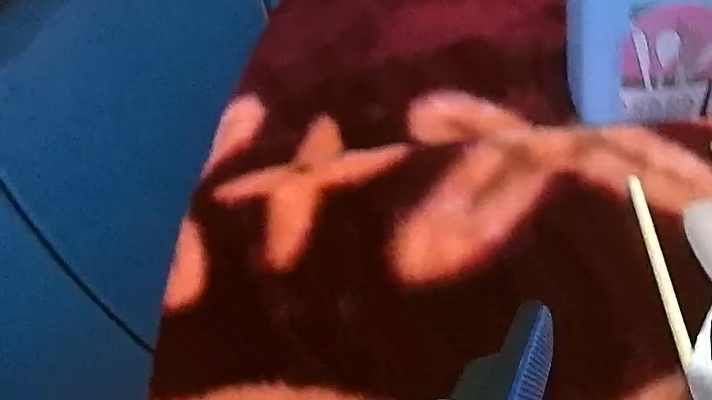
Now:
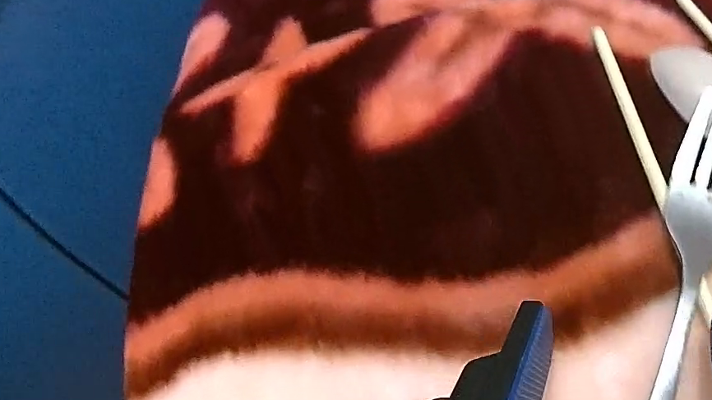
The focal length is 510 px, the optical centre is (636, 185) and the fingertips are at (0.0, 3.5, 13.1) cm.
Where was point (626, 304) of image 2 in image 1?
out of view
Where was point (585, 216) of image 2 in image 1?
[612, 371]
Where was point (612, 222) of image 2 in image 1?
[638, 380]
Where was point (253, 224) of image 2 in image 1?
[285, 335]
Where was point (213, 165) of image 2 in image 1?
[245, 264]
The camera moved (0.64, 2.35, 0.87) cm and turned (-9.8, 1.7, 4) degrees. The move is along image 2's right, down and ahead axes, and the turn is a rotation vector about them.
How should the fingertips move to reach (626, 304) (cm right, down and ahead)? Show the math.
In image 1: out of view, so can't triangulate
Depth ≈ 13.9 cm
Right of the camera = (x - centre x) × depth / focal length = (626 - 636) × 13.9 / 510 = -0.3 cm
Down from the camera = (y - centre y) × depth / focal length = (304 - 185) × 13.9 / 510 = 3.2 cm
Offset = (right, down, depth) - fingertips = (-0.3, 3.2, 13.9) - (0.0, 3.5, 13.1) = (-0.3, -0.3, 0.8) cm
Would the fingertips close on that exact spot? maybe
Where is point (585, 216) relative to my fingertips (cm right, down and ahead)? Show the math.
In image 1: (612, 371)
Lens distortion: too large to triangulate
Depth ≈ 15.2 cm
Right of the camera = (x - centre x) × depth / focal length = (585 - 636) × 15.2 / 510 = -1.5 cm
Down from the camera = (y - centre y) × depth / focal length = (216 - 185) × 15.2 / 510 = 0.9 cm
Offset = (right, down, depth) - fingertips = (-1.5, 0.9, 15.2) - (0.0, 3.5, 13.1) = (-1.5, -2.6, 2.1) cm
Would the fingertips close on that exact spot? no
